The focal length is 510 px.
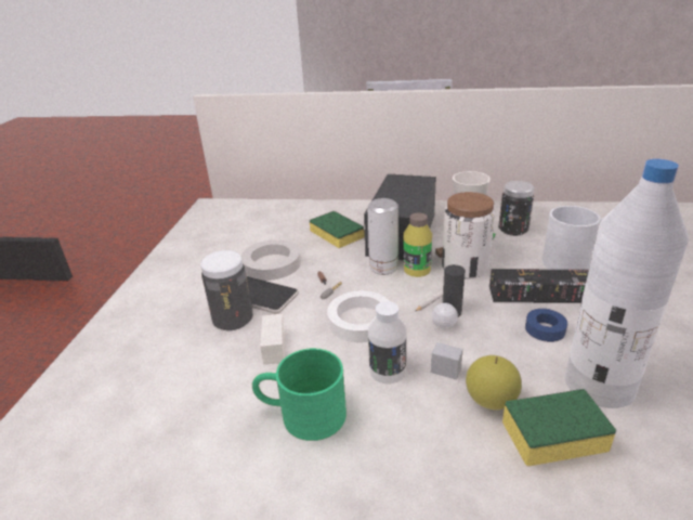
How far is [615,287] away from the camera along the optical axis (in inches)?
22.51

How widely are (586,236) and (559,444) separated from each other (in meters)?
0.43

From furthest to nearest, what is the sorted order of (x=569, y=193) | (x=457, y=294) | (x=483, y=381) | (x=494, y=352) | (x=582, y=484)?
(x=569, y=193) > (x=457, y=294) > (x=494, y=352) > (x=483, y=381) > (x=582, y=484)

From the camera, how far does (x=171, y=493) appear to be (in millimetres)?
578

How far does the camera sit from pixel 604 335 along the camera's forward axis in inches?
23.82

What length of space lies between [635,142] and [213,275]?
1.01 meters

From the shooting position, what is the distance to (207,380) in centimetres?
73.0

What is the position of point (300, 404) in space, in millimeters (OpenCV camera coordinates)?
(-54, 170, 599)

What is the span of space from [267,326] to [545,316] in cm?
42.9

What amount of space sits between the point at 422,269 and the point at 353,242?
0.608 ft

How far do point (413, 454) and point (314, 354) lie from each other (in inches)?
6.75

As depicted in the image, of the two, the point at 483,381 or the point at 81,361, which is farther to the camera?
the point at 81,361

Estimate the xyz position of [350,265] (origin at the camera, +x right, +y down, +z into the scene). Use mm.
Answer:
(7, 11, 978)

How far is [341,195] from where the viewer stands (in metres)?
1.36

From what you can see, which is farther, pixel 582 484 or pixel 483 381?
pixel 483 381

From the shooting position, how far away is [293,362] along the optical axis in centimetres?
66.0

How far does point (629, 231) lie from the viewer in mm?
543

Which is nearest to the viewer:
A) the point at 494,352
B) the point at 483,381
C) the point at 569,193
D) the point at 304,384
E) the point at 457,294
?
the point at 483,381

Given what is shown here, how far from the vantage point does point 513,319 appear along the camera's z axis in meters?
0.82

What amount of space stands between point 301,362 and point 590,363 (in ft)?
1.19

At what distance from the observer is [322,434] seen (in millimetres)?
627

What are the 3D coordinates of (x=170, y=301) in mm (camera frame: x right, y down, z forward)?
(-312, 74, 905)

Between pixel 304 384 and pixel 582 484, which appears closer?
pixel 582 484
